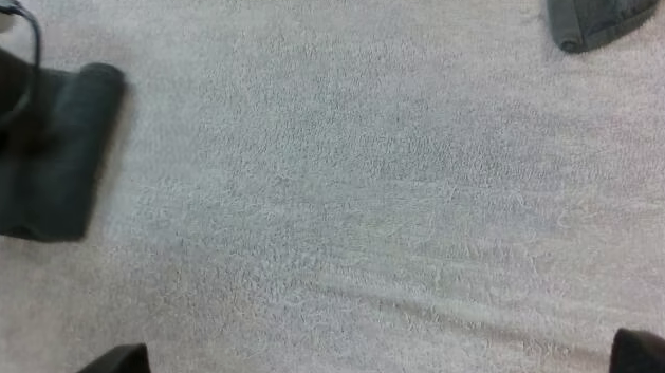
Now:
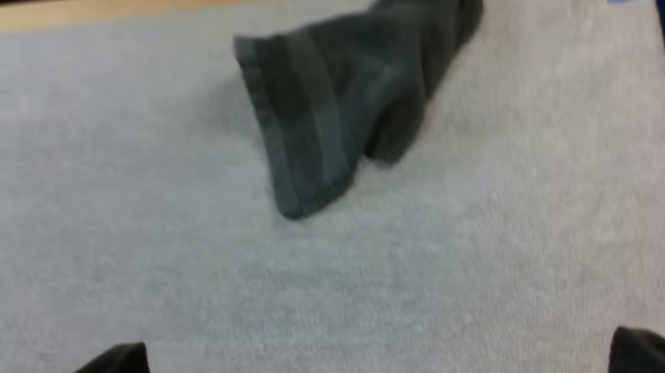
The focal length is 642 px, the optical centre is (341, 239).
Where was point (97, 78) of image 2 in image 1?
out of view
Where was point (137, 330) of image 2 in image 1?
[380, 164]
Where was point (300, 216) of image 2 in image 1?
[581, 49]
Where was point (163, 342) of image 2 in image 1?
[406, 181]
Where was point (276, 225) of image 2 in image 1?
[548, 58]
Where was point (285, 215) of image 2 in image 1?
[562, 46]
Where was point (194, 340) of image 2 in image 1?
[441, 183]
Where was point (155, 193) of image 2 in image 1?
[404, 12]
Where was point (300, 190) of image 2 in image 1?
[586, 16]
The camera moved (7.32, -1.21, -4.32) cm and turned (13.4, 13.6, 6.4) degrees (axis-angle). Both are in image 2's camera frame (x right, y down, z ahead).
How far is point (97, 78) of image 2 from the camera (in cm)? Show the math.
In image 1: out of view, so can't triangulate
Estimated depth ≈ 63.4 cm
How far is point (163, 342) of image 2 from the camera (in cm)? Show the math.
In image 1: (406, 181)
Lens distortion: small
Without the rotation = (406, 181) rotated by (-13.4, -13.6, -6.4) degrees = (254, 334)
Shift in x = 254 − 163 = 91 px
Pixels from centre = 254 − 341 = -87 px
Depth = (focal length × move right − pixels from centre × move ahead) ÷ shift = (642 × 7.32 − (-87) × (-4.32)) ÷ 91 = (4699.44 − 375.84) ÷ 91 = 4323.6 ÷ 91 = 47.5 cm
